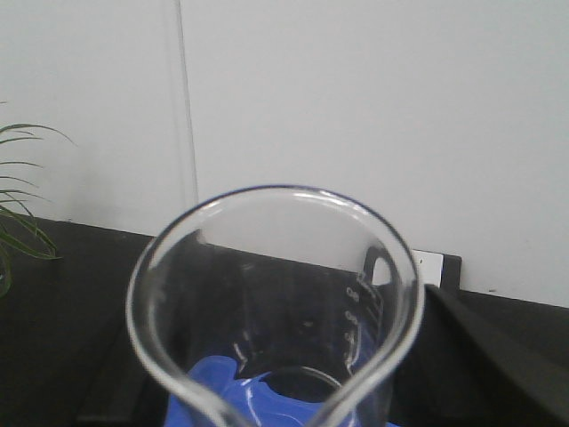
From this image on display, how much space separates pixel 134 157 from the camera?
40.78 inches

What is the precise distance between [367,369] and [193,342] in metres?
0.046

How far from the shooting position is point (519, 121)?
2.340 ft

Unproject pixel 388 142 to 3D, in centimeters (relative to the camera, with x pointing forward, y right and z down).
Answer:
(80.3, 19.1, -10.3)

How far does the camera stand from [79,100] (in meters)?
1.041

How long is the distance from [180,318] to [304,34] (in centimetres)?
76.8

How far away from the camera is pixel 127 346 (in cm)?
8.8

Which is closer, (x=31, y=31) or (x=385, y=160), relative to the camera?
(x=385, y=160)

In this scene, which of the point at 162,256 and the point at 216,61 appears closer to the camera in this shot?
the point at 162,256

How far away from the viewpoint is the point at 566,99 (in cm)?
67.9

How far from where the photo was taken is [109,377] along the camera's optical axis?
8.1 centimetres

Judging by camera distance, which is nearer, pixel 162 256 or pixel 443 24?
pixel 162 256

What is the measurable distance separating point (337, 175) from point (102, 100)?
576mm

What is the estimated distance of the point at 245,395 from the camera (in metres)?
0.121

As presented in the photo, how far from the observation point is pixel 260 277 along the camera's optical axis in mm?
122

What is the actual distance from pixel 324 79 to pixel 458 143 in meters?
0.264

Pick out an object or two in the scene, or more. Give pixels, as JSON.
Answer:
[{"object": "clear glass beaker", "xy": [276, 294]}]

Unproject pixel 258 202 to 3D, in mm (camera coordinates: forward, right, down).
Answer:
(117, -7, 1)
